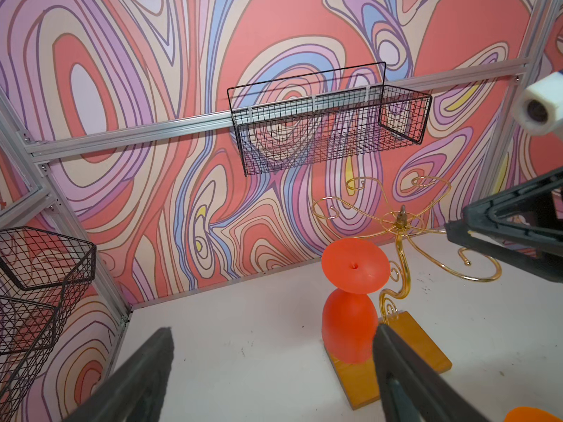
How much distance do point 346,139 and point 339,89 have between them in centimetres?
12.3

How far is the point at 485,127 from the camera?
0.748 m

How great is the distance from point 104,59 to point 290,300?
2.210 feet

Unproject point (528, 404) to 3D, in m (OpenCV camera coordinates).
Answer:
(0.425, 0.315, 0.440)

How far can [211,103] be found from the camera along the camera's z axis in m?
0.535

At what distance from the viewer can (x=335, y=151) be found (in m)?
0.668

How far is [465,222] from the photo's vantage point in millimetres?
213

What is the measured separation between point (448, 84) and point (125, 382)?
2.691ft

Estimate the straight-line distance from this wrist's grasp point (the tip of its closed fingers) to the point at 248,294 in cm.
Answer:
62.8

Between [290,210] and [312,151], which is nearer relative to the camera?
[312,151]

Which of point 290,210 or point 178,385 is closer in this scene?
point 178,385

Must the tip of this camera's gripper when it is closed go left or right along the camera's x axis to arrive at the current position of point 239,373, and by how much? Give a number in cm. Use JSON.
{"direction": "left", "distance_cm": 8.7}

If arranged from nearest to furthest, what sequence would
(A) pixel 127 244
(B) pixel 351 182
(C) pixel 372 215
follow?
(A) pixel 127 244
(B) pixel 351 182
(C) pixel 372 215

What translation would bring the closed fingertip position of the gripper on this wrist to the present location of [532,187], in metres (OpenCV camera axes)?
(0.166, -0.063, 0.065)

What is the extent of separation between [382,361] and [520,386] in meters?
0.604

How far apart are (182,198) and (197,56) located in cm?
31.4

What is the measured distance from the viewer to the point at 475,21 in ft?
1.968

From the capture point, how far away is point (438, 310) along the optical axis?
0.600 m

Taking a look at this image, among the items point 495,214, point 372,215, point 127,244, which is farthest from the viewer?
point 372,215

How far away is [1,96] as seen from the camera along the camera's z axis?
0.410 m

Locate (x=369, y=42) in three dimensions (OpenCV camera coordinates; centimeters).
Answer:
(20.7, -37.6, 57.0)

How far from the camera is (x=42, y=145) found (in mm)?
454

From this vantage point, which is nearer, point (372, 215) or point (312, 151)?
point (312, 151)

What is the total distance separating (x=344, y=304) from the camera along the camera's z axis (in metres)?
0.330

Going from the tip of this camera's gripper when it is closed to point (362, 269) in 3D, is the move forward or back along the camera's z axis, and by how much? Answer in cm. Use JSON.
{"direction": "forward", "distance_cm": 18.7}

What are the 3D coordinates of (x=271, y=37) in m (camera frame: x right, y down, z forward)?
(-0.023, -0.357, 0.512)

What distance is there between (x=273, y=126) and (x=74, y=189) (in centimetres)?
50.0
